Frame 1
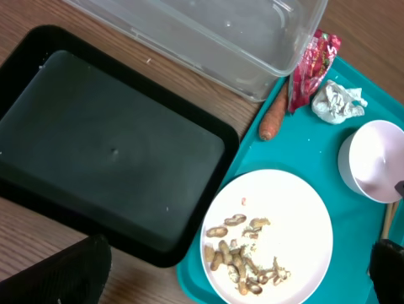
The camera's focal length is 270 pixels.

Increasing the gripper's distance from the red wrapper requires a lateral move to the left.
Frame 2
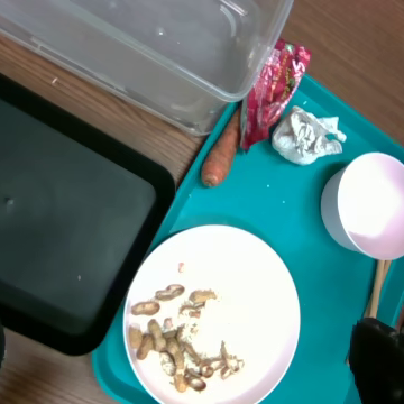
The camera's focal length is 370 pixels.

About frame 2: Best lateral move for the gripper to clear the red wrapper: left.
